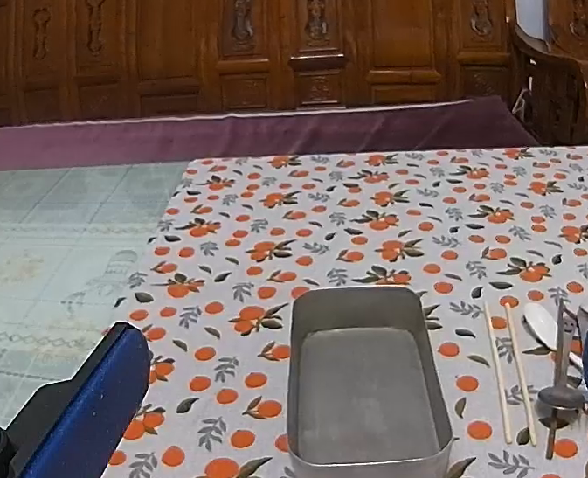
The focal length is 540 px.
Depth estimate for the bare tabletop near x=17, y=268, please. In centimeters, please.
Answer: around 70 centimeters
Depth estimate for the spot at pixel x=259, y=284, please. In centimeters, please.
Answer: around 64 centimeters
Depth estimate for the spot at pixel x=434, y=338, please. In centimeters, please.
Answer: around 53 centimeters
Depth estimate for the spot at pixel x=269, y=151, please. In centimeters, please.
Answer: around 126 centimeters
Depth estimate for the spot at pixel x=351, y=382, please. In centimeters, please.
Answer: around 49 centimeters
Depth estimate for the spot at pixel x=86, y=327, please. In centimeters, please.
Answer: around 59 centimeters
